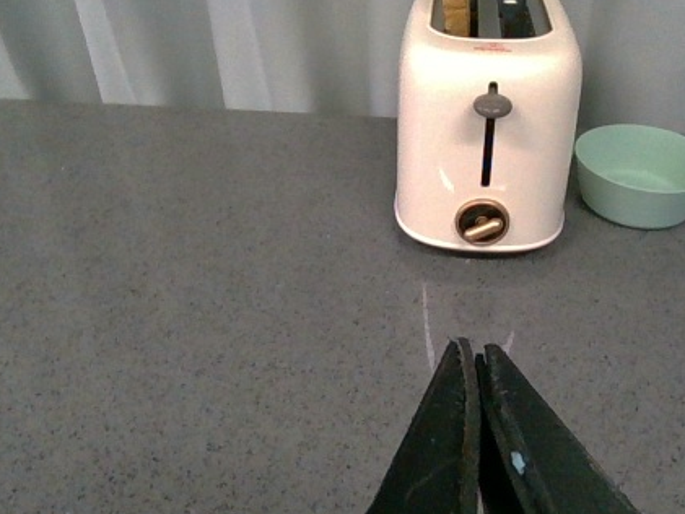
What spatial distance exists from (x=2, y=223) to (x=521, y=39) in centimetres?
45.5

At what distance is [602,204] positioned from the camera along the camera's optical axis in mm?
522

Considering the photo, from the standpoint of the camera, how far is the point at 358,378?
0.410 metres

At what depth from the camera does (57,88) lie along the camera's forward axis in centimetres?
80.4

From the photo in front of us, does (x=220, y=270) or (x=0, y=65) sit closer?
(x=220, y=270)

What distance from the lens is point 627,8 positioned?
60.5 cm

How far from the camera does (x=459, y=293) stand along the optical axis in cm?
47.1

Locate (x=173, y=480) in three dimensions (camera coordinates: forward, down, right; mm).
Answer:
(359, 118, -89)

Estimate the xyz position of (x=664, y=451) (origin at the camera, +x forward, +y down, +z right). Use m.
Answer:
(0.350, 0.109, 0.180)

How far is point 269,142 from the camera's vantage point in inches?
27.24

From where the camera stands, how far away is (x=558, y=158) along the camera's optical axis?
44.5cm

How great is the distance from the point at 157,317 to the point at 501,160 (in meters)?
0.263

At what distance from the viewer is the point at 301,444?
1.221ft

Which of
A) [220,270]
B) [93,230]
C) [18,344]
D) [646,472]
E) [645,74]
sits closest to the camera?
[646,472]

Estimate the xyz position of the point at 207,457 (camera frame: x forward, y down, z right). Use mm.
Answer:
(370, 110, -73)

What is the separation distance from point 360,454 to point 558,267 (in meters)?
0.224

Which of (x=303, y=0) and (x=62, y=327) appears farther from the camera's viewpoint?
(x=303, y=0)

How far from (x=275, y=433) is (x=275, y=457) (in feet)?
0.054

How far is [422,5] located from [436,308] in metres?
0.237

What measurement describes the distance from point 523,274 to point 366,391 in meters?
0.163

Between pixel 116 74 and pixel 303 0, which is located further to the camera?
pixel 116 74

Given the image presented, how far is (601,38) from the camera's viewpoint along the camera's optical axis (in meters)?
0.635

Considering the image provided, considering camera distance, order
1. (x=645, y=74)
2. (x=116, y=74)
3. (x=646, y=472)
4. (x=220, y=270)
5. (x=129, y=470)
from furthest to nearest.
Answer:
(x=116, y=74)
(x=645, y=74)
(x=220, y=270)
(x=129, y=470)
(x=646, y=472)
